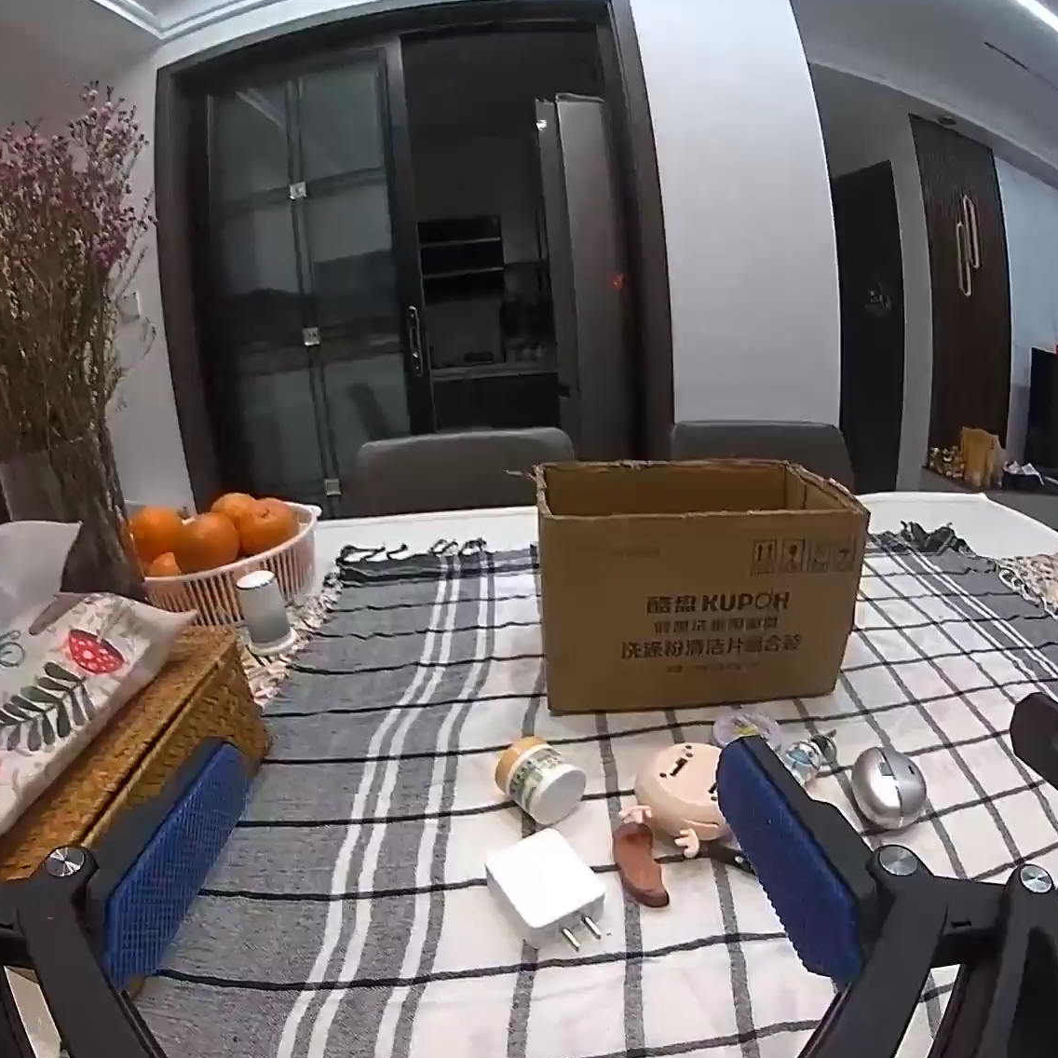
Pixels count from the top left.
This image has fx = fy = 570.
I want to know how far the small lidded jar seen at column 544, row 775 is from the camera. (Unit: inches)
11.9 in.

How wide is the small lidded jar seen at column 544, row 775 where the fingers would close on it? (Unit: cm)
3.7 cm.

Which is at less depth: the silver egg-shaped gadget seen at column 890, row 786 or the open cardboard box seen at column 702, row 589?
The silver egg-shaped gadget.

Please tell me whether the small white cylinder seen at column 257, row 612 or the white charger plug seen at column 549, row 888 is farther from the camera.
The small white cylinder.

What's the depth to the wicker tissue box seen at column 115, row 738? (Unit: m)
0.264 m.

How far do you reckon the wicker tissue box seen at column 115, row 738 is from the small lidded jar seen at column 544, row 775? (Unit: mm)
242 mm.

